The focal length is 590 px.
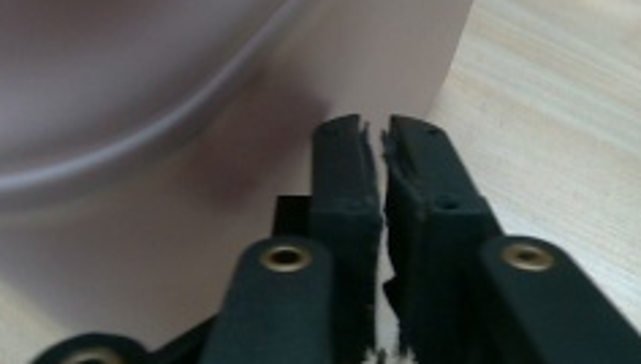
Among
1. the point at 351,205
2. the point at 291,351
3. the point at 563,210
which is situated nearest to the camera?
the point at 291,351

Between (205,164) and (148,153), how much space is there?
0.034ft

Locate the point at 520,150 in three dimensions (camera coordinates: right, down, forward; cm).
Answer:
(6.9, -1.1, 20.3)

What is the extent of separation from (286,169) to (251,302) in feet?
0.167

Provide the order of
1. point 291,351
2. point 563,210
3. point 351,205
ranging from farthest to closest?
point 563,210
point 351,205
point 291,351

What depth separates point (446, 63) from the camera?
0.200 meters

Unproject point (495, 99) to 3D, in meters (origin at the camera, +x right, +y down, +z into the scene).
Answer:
(0.064, -0.031, 0.214)

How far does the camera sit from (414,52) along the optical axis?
0.520ft

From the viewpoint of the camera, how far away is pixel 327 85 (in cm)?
10.0

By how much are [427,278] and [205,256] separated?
1.75 inches

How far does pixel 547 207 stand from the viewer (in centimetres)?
19.3

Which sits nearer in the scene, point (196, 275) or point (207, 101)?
point (207, 101)

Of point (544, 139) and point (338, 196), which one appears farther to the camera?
point (544, 139)

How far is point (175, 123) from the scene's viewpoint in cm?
7.3

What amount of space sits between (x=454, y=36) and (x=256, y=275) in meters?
0.141

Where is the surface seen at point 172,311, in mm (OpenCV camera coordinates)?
(-31, 27, 128)

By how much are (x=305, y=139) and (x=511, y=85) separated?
13.3 centimetres

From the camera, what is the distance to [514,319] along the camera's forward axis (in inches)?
2.45

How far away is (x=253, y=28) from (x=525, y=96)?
0.165 meters

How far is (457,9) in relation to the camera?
173 mm

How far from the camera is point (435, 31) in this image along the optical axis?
0.163 metres

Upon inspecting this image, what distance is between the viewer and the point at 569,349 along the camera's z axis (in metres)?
0.057

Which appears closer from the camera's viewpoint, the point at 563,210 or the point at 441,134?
the point at 441,134
